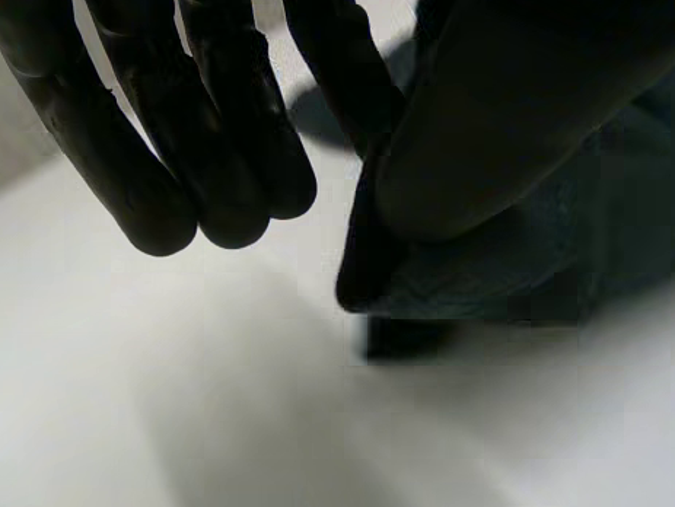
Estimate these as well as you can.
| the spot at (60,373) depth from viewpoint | 34.1 centimetres |
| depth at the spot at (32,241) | 43.3 centimetres |
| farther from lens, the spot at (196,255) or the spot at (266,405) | The spot at (196,255) |
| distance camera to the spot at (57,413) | 32.1 centimetres |
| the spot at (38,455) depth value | 30.5 centimetres |
